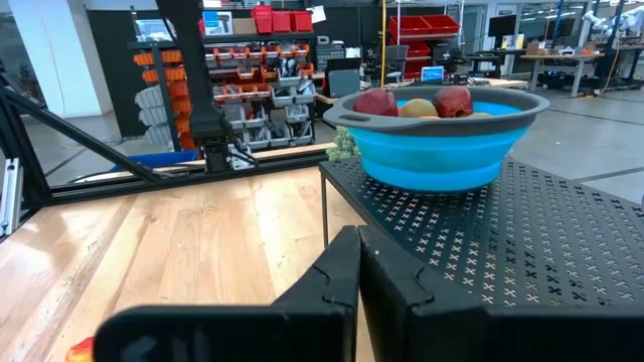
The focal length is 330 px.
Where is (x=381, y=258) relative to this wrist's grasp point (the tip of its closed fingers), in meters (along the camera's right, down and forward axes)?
(0.004, 0.000, -0.031)

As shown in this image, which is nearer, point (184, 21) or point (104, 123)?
point (184, 21)

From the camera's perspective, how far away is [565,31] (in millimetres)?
4959

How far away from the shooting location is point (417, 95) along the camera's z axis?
0.416 meters

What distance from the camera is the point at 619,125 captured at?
399.7 centimetres

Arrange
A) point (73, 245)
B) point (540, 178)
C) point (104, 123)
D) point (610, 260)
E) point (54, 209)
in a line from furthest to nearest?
1. point (104, 123)
2. point (54, 209)
3. point (73, 245)
4. point (540, 178)
5. point (610, 260)

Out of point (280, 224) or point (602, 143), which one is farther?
point (602, 143)

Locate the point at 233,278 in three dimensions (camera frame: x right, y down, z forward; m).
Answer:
(-0.117, 0.125, 0.427)

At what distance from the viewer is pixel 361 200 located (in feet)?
1.027

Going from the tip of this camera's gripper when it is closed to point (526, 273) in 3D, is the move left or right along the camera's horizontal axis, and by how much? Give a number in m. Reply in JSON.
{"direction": "right", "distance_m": 0.119}

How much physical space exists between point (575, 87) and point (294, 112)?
5202 millimetres

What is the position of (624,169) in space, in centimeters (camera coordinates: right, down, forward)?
(255.9, -11.3, 273.8)

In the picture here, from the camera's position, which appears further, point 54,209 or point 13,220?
point 54,209

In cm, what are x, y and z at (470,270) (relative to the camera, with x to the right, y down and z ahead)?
(9.5, 5.7, 21.0)

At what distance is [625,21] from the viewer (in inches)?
186.89

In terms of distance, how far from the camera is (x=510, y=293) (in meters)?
0.189

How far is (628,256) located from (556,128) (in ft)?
15.510

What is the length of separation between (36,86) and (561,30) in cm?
734.9

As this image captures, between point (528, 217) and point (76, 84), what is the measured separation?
5.174 m

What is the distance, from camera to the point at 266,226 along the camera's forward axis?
0.545m

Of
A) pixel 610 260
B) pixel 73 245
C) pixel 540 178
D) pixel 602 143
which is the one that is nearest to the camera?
pixel 610 260

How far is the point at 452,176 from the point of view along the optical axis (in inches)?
11.38

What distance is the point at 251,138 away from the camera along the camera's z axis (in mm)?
2399

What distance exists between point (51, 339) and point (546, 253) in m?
0.477

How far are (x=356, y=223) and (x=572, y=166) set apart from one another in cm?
319.1

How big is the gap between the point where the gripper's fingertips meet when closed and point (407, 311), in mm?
51

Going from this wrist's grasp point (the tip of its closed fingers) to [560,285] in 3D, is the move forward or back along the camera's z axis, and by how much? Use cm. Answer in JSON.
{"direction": "forward", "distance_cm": 8.3}
